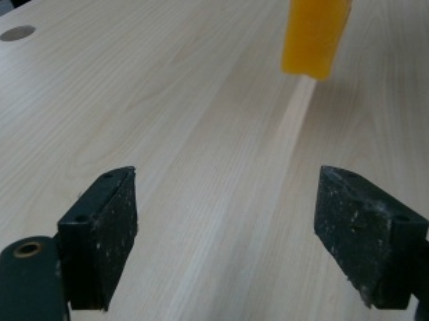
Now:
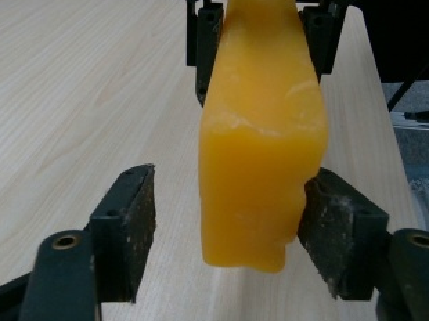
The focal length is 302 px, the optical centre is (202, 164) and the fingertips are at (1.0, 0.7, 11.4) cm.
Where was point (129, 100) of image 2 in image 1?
[201, 61]
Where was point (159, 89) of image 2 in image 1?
[228, 53]
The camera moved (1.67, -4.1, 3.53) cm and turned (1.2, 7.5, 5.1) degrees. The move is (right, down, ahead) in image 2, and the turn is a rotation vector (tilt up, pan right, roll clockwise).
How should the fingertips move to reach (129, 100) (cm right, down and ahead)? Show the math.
In image 1: (201, 61)
Lens distortion: small
With the camera's turn undone = (201, 61) rotated by (-1.2, -7.5, -5.1) degrees = (152, 69)
Shift in y = 69 - 100 = -31 px
Pixels from centre = 69 - 164 = -95 px
Depth = (focal length * move down - pixels from centre * move ahead) / shift = (302 * (-4.1) - (-95) * 3.53) / (-31) = (-1238.2 - (-335.35)) / (-31) = -902.85 / (-31) = 29.1 cm
Right of the camera = (x - centre x) * depth / focal length = (129 - 202) * 29.1 / 302 = -7.0 cm
Down from the camera = (y - centre y) * depth / focal length = (100 - 164) * 29.1 / 302 = -6.2 cm
Offset = (right, down, depth) - fingertips = (-7.0, -6.2, 29.1) - (1.0, 0.7, 11.4) = (-8.0, -6.9, 17.7) cm
If I closed now, would that point be between the fingertips? no
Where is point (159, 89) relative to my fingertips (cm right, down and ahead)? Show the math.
In image 1: (228, 53)
Lens distortion: small
With the camera's turn undone = (228, 53) rotated by (-1.2, -7.5, -5.1) degrees = (179, 60)
Shift in y = 60 - 89 = -29 px
Pixels from centre = 60 - 164 = -104 px
Depth = (focal length * move down - pixels from centre * move ahead) / shift = (302 * (-4.1) - (-104) * 3.53) / (-29) = (-1238.2 - (-367.12)) / (-29) = -871.08 / (-29) = 30.0 cm
Right of the camera ≈ -4.2 cm
Down from the camera ≈ -7.6 cm
Offset = (right, down, depth) - fingertips = (-4.2, -7.6, 30.0) - (1.0, 0.7, 11.4) = (-5.2, -8.3, 18.6) cm
If I closed now, would that point be between the fingertips? no
